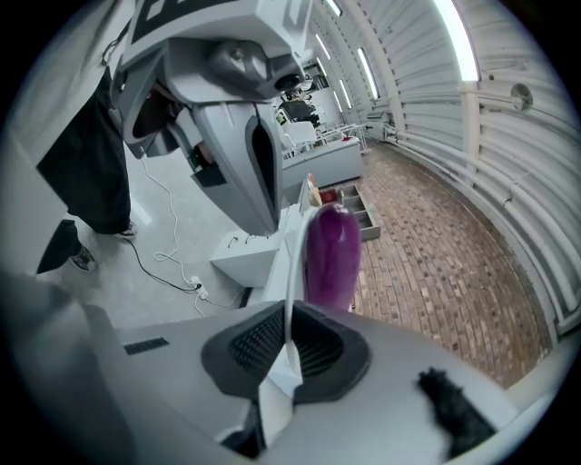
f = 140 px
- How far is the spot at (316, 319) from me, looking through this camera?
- ~2.9 in
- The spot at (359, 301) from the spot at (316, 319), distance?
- ~37.9 in
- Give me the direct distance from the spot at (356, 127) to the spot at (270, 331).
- ~136.8 in
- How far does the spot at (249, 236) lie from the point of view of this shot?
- ~38.0 in
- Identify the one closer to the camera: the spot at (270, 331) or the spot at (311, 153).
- the spot at (270, 331)
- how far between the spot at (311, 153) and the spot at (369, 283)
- ~73.8 in
